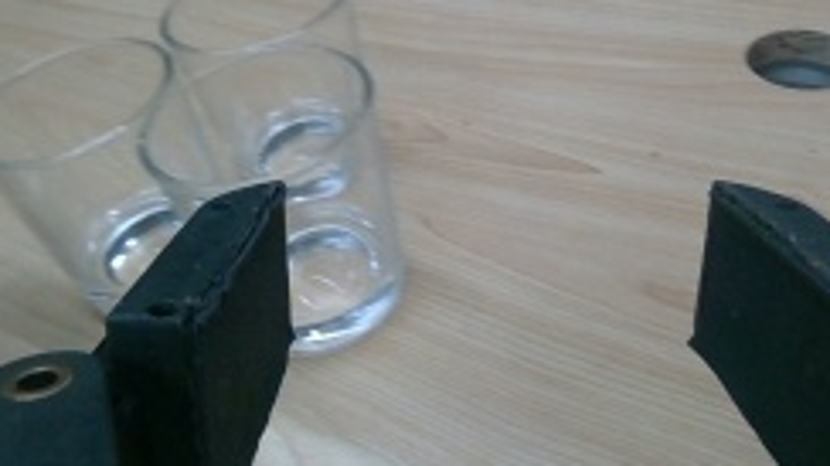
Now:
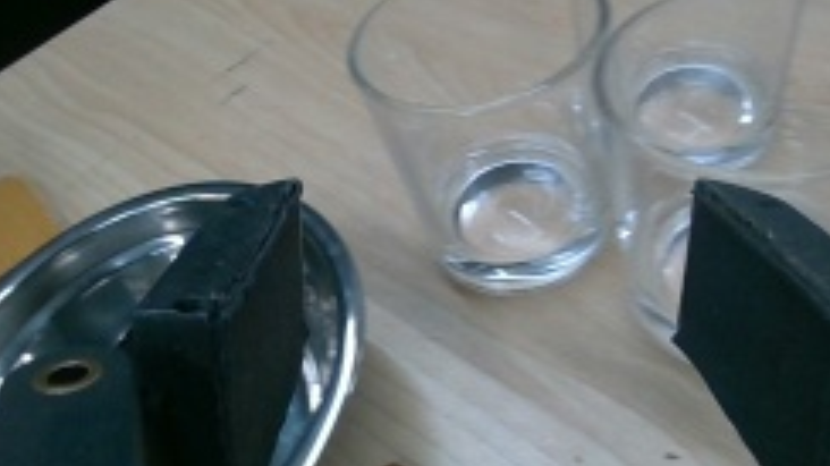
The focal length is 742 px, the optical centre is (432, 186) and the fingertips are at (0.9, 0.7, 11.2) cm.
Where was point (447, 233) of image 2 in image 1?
[94, 277]
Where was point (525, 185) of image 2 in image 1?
[166, 228]
